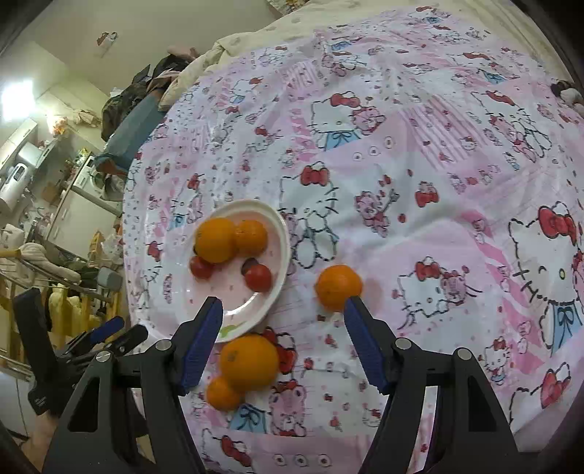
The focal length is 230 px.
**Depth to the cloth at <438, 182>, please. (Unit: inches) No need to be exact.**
7in.

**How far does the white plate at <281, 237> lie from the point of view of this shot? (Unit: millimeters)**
258mm.

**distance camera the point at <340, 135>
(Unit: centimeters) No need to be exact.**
28cm.

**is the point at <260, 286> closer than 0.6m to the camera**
Yep.

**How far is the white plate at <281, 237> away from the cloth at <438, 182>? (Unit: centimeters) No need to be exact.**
19cm.

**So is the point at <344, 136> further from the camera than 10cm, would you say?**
Yep.

